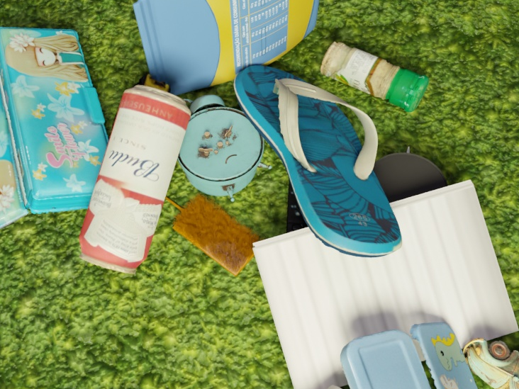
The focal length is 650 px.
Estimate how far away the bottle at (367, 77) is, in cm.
70.0
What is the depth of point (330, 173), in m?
0.576
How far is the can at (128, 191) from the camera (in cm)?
61.3
